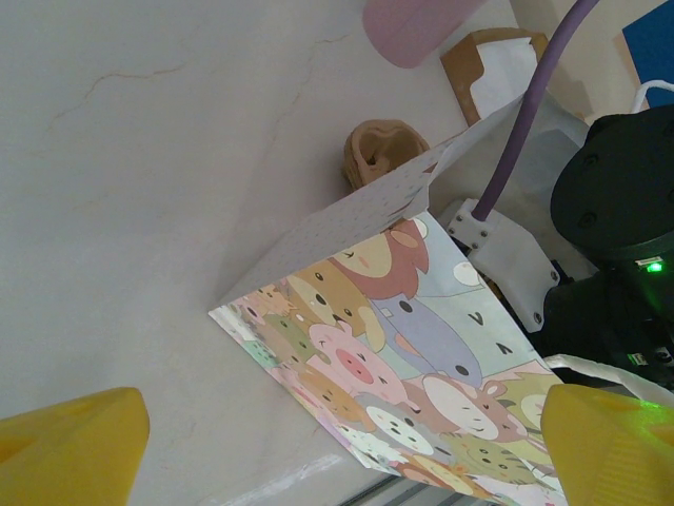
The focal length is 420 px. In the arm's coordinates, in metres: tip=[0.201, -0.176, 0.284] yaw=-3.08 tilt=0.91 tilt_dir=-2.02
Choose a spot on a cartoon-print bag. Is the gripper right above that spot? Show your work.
Cartoon-print bag: pixel (398, 397)
Spot straight below the gripper: (156, 393)
Offset right in the image: about 0.108 m
Offset up in the image: about -0.003 m
Image right, in the arm's axes = (cos(yaw), sin(yaw)) = (cos(-3.08), sin(-3.08)) = (-0.998, -0.062)
Image up, in the arm's axes = (-sin(yaw), cos(yaw)) = (0.062, -0.998)
Move = offset right * image right + offset up * image up = 0.108 * (-0.998, -0.062) + (-0.003) * (0.062, -0.998) = (-0.108, -0.004) m
Target = tip + move = (0.201, -0.176) + (-0.108, -0.004) = (0.093, -0.180) m
Distance to move = sqrt((-0.108)^2 + (-0.004)^2) = 0.108 m
Lined up (within 0.02 m)? 0.108 >= 0.02, so no
